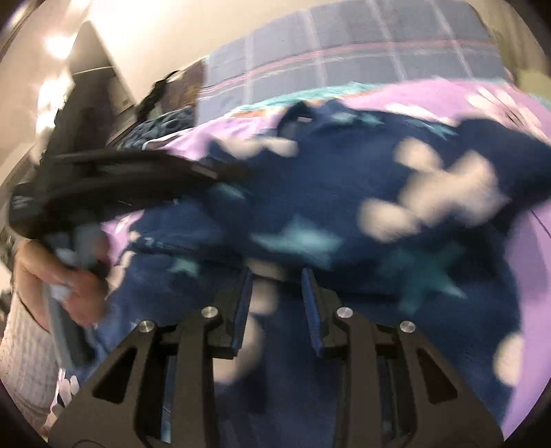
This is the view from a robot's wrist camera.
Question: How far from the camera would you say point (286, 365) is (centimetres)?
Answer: 9.4cm

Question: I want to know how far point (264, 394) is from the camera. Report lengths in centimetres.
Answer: 8.3cm

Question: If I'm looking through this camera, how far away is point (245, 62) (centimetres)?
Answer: 76.2cm

